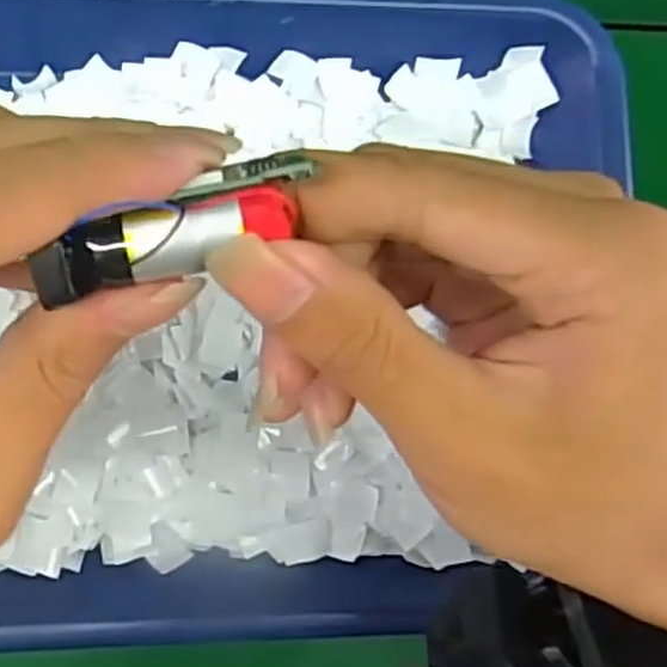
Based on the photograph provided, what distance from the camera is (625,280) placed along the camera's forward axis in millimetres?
149

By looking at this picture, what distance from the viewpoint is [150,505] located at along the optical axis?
316 millimetres

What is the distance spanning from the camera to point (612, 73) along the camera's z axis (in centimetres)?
34.0

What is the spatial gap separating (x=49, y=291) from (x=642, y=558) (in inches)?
5.23

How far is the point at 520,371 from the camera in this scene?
6.46 inches

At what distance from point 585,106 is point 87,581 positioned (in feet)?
0.91

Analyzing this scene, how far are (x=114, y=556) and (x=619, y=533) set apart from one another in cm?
20.0

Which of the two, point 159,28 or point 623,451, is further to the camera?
point 159,28

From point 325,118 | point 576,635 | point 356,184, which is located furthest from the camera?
point 325,118

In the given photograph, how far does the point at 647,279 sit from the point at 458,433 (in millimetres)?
43

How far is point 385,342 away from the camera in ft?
0.49

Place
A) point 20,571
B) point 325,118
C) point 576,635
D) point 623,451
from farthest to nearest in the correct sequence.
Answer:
point 325,118 → point 20,571 → point 576,635 → point 623,451

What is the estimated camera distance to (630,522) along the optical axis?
0.581ft

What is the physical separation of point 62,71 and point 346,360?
23.6 centimetres

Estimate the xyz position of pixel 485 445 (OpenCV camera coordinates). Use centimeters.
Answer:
(2.8, 2.1, 15.9)

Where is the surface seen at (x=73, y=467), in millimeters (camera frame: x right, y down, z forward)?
(-98, 50, 303)

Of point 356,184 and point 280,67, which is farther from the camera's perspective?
point 280,67

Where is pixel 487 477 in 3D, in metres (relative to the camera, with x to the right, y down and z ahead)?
(0.029, 0.027, 0.161)

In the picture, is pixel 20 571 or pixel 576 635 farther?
pixel 20 571

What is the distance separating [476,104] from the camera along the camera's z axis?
1.177ft

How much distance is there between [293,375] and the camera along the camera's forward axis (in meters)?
0.16

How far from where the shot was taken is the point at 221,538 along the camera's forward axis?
1.063 ft

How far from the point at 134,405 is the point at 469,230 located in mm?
195
